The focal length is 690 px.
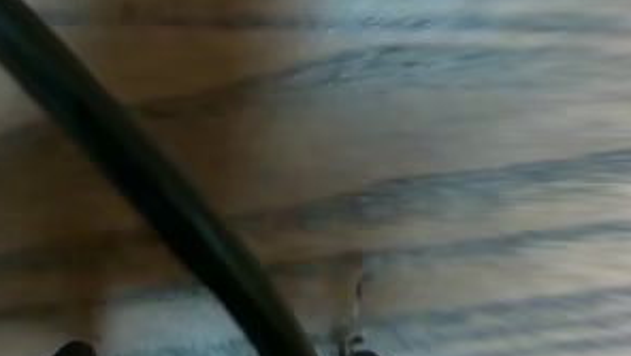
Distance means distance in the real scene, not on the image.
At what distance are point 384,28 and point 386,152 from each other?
17 millimetres

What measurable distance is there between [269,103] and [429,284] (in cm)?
3.6

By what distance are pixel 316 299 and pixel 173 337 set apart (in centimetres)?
2.2

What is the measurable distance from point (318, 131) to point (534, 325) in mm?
44

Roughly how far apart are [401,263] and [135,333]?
41mm

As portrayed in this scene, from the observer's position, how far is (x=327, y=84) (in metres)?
0.10

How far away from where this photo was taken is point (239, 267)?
100 millimetres

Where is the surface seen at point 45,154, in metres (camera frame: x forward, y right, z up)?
(0.093, -0.038, 0.003)

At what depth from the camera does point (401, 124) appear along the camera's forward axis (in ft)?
0.32

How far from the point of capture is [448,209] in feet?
0.34

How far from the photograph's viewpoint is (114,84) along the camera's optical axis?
92 millimetres

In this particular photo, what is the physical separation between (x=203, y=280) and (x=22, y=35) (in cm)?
4.3

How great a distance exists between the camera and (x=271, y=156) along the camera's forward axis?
0.319ft

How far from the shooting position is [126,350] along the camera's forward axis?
103 mm

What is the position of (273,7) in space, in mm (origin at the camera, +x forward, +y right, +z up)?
(92, -6, 23)

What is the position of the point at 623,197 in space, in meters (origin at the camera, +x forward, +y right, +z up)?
(0.106, 0.044, -0.003)

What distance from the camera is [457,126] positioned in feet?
0.33

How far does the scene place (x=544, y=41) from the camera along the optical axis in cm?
9.8
